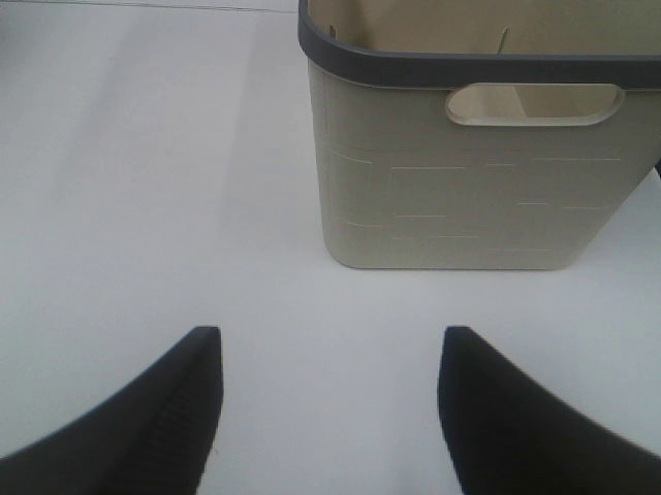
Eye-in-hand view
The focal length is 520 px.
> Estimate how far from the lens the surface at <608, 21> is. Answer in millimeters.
Roughly 330 millimeters
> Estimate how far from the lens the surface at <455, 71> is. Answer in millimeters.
Roughly 222 millimeters
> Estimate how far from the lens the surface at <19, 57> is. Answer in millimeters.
Roughly 526 millimeters
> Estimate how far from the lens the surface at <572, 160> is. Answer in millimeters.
Roughly 270 millimeters
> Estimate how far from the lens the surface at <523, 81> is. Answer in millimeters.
Roughly 226 millimeters
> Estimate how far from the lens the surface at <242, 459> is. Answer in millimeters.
Roughly 289 millimeters
